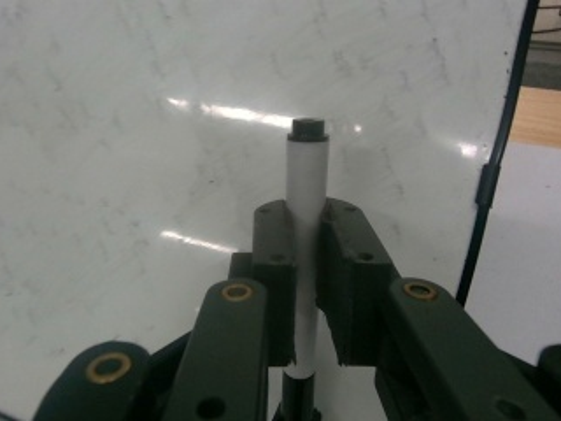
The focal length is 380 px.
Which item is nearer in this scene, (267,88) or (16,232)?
(267,88)

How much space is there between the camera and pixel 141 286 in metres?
0.150

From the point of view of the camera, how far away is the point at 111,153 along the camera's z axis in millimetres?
149

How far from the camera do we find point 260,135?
133mm

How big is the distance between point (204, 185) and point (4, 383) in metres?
0.139

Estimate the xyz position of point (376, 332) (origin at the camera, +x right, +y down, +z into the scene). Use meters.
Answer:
(0.019, 0.024, 0.077)

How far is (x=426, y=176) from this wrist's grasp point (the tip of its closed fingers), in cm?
4.4

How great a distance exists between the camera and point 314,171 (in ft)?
0.293

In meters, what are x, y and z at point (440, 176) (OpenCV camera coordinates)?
(0.050, -0.011, 0.119)

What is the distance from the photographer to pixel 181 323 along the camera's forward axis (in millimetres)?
146

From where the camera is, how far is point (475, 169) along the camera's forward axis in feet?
0.383

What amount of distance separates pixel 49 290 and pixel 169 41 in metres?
0.116

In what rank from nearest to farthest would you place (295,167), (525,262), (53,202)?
(295,167) → (53,202) → (525,262)

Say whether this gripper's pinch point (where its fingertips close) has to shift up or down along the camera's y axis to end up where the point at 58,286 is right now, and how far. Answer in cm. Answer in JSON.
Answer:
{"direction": "down", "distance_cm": 2.6}

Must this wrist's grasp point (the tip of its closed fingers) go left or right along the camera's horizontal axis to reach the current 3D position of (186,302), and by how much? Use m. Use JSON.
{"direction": "left", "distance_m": 0.042}

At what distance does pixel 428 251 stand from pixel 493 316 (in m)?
0.127

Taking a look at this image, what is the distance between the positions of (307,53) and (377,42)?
0.023 m

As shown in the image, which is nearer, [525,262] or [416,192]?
[416,192]

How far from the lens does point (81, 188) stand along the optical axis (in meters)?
0.153

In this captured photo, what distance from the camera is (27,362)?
0.552ft

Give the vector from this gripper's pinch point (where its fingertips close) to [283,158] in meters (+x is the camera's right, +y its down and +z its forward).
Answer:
(-0.005, -0.024, 0.019)

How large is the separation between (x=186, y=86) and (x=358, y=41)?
0.062 meters

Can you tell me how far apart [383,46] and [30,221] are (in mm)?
157

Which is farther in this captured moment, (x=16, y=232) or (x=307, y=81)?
(x=16, y=232)

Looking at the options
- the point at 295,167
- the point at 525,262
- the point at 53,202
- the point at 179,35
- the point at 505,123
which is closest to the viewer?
the point at 295,167

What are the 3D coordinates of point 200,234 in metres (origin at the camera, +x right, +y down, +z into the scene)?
(-0.030, 0.009, 0.141)

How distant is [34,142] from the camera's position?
0.158 meters
